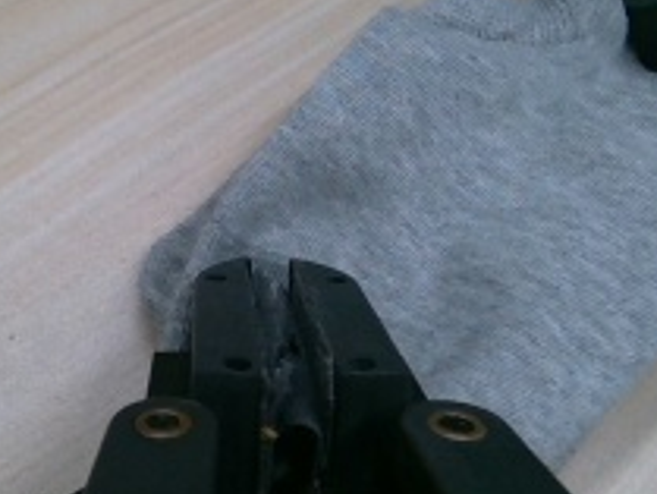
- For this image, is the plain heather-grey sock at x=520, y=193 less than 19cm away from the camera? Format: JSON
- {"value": true}
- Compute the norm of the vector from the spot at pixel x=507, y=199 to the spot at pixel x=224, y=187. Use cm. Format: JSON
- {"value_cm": 5}
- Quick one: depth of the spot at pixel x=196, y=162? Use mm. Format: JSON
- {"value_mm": 140}
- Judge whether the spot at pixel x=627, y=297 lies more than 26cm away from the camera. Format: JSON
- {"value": false}
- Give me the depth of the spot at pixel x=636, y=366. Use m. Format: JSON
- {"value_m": 0.12}
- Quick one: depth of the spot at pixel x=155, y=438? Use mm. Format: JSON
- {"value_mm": 64}
